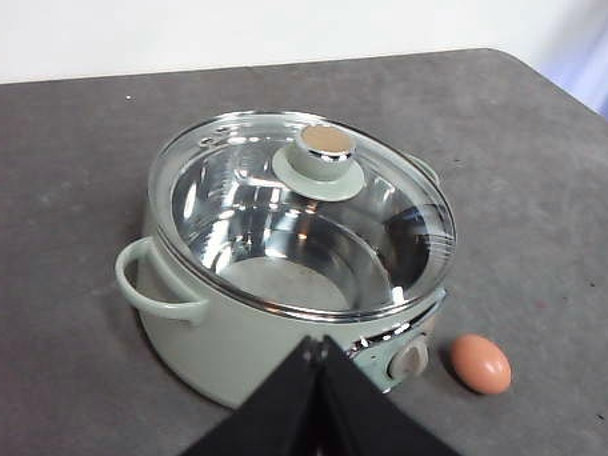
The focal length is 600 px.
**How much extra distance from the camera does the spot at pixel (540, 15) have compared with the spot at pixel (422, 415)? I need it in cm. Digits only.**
67.9

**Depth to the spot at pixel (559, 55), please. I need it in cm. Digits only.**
130.7

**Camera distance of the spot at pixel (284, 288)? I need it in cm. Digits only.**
55.9

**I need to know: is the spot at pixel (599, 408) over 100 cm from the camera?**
No

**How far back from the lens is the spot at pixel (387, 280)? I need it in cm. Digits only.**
53.4

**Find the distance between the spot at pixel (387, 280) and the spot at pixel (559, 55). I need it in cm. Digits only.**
100.2

